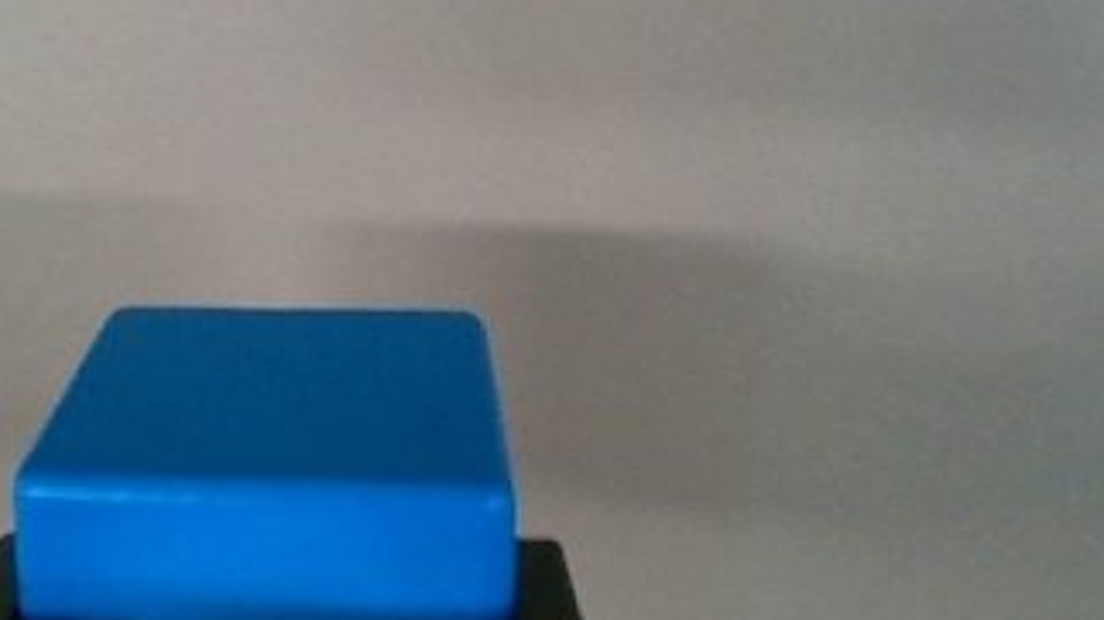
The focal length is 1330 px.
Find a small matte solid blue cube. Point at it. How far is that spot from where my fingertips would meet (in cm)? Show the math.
Where the fingertips would meet: at (288, 611), depth ≈ 16.4 cm
Small matte solid blue cube: at (265, 498), depth ≈ 12.9 cm
Ahead = object depth - fingertip depth = 12.9 - 16.4 = -3.5 cm
Right of the fingertips ≈ 0.0 cm
Down from the fingertips ≈ -2.4 cm
Distance = √(ahead² + right² + down²) = √((-3.5)² + 0.0² + (-2.4)²) = 4.2 cm
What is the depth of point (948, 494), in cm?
27.1
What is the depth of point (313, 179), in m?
0.265
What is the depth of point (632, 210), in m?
0.262
